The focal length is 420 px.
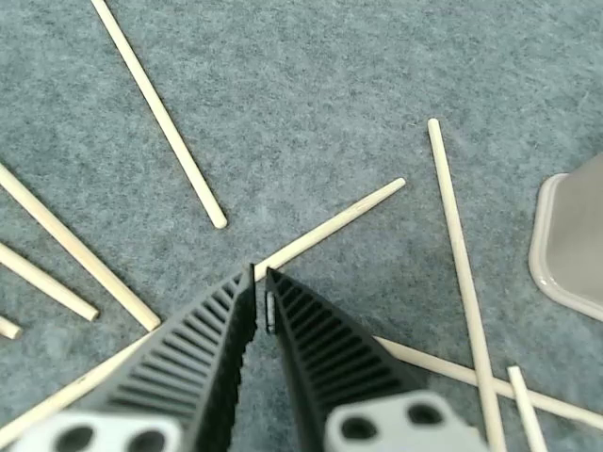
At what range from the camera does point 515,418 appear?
0.511 feet

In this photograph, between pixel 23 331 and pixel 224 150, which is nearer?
pixel 23 331

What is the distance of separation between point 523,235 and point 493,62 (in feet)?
0.330

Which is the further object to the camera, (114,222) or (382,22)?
(382,22)

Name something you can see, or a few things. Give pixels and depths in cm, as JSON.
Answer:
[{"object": "loose chopstick", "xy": [333, 222], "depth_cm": 17.5}]

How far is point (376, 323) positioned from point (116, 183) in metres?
0.118

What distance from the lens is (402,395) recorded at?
79 mm

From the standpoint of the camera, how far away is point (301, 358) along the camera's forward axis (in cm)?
9.2

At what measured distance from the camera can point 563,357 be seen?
167 millimetres

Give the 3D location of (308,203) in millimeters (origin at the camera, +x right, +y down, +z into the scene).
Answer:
(4, -10, 180)

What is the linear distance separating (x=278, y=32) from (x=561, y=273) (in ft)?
0.565

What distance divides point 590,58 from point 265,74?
18.2cm

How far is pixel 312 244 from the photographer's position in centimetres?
17.1

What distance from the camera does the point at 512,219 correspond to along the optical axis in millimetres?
190

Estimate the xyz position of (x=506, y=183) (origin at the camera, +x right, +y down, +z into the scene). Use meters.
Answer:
(0.096, -0.021, 0.198)

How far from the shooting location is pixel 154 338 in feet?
0.316

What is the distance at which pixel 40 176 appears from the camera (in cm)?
17.1

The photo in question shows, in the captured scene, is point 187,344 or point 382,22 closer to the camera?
point 187,344
